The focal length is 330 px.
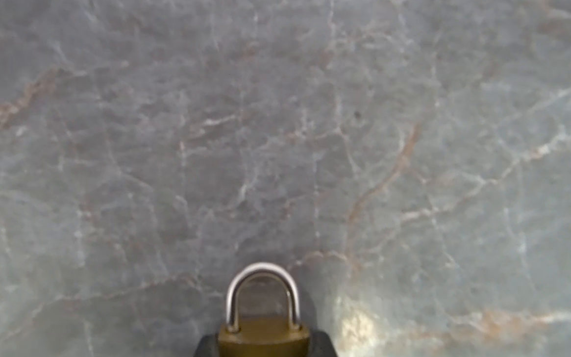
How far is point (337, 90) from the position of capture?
9.0 cm

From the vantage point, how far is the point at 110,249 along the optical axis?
90 millimetres

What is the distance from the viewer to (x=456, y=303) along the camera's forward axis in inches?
4.12

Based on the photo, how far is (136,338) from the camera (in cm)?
9.6

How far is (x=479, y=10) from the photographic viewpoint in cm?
9.0

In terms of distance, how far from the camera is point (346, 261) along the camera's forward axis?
0.10 metres

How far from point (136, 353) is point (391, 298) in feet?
0.26

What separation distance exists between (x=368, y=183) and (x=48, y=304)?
0.321ft

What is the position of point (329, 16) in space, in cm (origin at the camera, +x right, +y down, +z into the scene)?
(1.1, -3.9, 8.6)

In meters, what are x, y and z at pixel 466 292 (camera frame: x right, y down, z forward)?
(0.053, 0.031, 0.104)

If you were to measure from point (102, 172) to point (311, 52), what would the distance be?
0.06 metres

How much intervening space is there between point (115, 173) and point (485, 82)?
103mm

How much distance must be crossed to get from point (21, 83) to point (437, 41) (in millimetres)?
110

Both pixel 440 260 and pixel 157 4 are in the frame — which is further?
pixel 440 260

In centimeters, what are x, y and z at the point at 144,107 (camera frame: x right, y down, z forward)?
(-3.8, -1.8, 8.5)

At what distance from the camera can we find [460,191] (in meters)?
0.10

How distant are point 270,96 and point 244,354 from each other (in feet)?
0.21

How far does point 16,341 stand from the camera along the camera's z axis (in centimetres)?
9.2

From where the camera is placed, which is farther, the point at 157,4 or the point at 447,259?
the point at 447,259

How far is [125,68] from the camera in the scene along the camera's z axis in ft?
0.27
